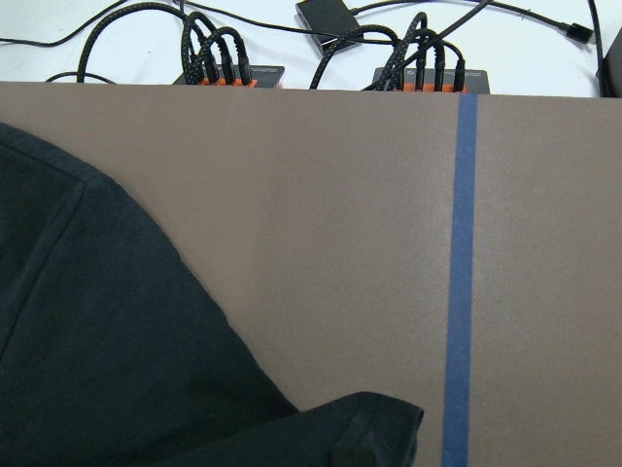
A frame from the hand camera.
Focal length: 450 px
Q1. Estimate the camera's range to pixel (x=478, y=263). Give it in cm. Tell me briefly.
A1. About 21.1 cm from the camera.

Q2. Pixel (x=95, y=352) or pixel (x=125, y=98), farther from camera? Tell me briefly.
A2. Farther: pixel (x=125, y=98)

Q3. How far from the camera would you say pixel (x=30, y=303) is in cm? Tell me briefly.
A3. Maybe 22.2 cm.

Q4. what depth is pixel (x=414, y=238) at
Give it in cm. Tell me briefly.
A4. Around 22.1 cm.

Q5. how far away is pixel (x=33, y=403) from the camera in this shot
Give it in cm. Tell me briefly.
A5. Somewhere near 19.7 cm.

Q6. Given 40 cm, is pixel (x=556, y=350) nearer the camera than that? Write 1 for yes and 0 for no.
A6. 1

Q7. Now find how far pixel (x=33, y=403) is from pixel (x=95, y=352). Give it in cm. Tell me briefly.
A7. It's about 3.2 cm.

